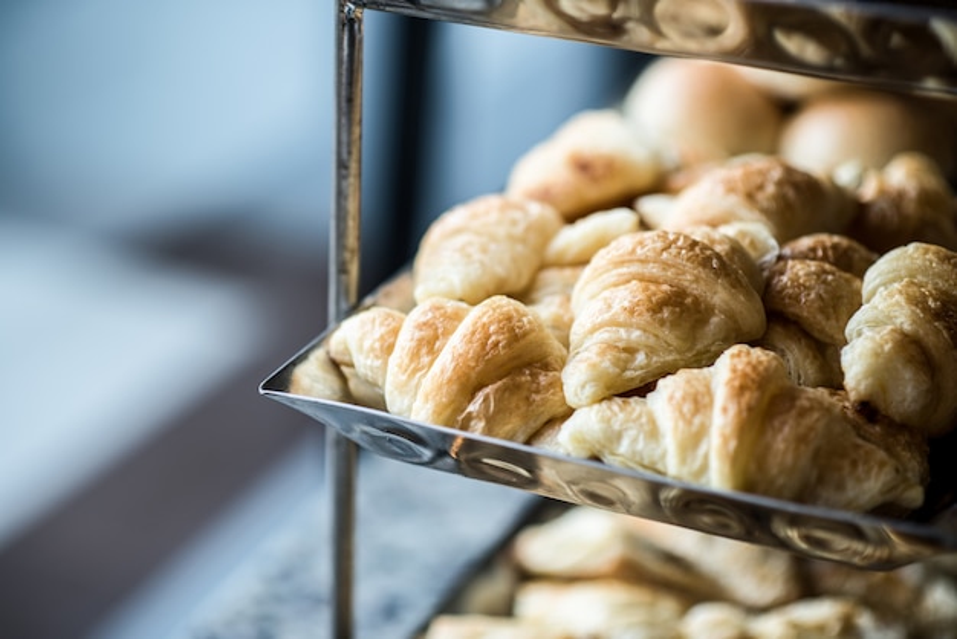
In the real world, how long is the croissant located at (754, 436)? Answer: About 0.092 m
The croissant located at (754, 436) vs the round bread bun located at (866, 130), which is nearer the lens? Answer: The croissant
